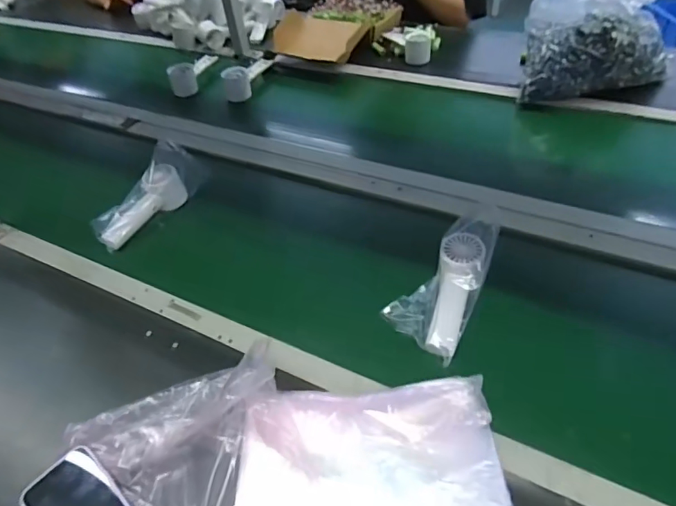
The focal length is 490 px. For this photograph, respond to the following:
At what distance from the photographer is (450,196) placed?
2.581 feet

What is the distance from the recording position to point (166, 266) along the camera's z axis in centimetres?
87.2

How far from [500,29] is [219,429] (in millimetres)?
1272

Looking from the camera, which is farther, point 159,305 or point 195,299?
point 195,299

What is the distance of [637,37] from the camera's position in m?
0.849

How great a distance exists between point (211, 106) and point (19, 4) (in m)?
1.262

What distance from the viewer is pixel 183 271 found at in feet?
2.959

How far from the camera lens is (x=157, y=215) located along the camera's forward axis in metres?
0.804

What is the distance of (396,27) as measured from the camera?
122.6cm

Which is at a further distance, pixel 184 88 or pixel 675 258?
pixel 184 88

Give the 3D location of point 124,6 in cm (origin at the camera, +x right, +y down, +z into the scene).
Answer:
(-66.8, -77.3, 154.7)

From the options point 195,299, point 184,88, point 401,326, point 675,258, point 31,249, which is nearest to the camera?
point 401,326

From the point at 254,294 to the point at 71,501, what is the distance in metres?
0.553

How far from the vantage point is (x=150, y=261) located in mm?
842

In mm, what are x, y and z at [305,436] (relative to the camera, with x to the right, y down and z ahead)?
(-32, 179, 480)

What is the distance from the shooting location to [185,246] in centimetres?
88.2

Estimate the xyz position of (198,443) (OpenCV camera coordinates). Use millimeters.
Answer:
(-140, 191, 495)

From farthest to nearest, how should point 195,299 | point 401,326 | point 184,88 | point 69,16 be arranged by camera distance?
point 69,16, point 184,88, point 195,299, point 401,326

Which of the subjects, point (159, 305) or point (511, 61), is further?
point (511, 61)

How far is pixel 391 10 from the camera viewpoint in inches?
48.18

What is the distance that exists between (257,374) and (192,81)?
0.839m

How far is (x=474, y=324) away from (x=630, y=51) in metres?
0.630

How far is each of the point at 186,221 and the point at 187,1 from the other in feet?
2.368
